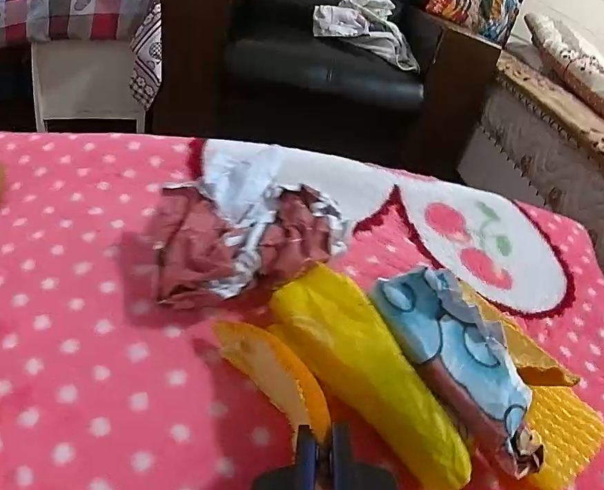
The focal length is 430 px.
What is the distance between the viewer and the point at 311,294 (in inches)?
6.18

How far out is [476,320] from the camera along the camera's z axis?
0.140 metres

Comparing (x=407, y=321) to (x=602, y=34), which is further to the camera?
(x=602, y=34)

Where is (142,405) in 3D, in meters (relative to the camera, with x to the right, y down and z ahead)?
(-0.055, 0.053, 0.130)

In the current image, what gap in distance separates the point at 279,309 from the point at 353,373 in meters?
0.038

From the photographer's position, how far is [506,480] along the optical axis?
0.132 m

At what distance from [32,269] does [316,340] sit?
131mm

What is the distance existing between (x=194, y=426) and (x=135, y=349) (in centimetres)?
3.8

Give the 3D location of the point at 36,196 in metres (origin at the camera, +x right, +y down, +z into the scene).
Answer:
(-0.145, -0.033, 0.201)

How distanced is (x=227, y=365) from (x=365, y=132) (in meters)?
1.096

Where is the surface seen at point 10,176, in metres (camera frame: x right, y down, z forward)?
(-0.170, -0.049, 0.205)

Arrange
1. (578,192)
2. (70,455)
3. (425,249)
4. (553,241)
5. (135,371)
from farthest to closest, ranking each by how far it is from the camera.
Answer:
1. (578,192)
2. (553,241)
3. (425,249)
4. (135,371)
5. (70,455)

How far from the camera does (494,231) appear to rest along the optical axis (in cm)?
25.6

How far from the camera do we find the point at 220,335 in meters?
0.150

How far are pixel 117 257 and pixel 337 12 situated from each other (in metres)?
1.241

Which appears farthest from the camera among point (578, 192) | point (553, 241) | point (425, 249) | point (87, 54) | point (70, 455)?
point (87, 54)

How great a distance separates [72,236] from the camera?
0.606ft

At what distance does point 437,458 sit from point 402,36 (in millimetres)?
1315

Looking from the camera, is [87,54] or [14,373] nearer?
[14,373]

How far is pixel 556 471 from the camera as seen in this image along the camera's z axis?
12.5cm

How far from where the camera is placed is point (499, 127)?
1061mm

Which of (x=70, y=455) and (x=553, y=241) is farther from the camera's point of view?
(x=553, y=241)

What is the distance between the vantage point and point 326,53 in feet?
3.573
